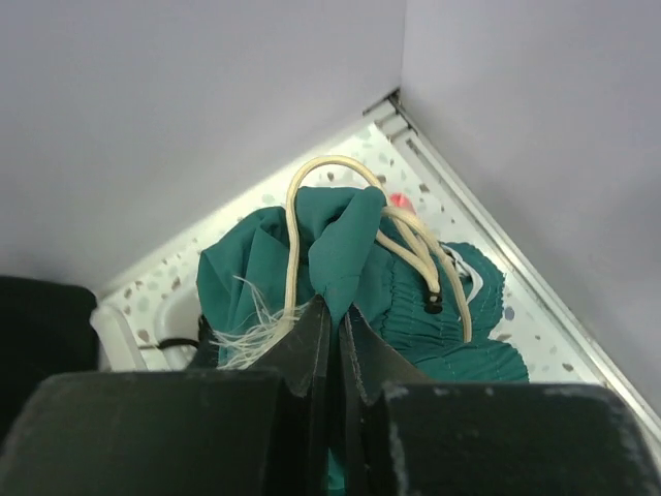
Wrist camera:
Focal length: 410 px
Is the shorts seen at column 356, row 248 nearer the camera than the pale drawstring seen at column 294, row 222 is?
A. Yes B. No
A. Yes
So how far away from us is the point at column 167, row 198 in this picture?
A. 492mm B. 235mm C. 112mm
A. 492mm
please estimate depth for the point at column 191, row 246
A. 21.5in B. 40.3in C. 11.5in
A. 21.5in
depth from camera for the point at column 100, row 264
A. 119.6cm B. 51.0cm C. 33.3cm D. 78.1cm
B. 51.0cm
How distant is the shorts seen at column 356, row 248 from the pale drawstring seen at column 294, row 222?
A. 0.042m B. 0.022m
A. 0.042m
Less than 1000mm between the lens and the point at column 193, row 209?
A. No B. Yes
B. Yes
